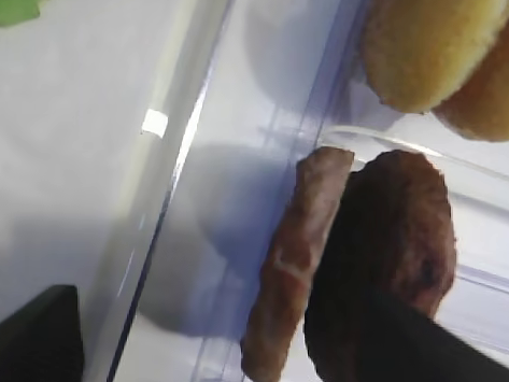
Q: What is the distance that the fingertips are from the meat patty at x=391, y=239? Answer in a sentence.
A: The gap from the gripper tips to the meat patty at x=391, y=239 is around 72 millimeters.
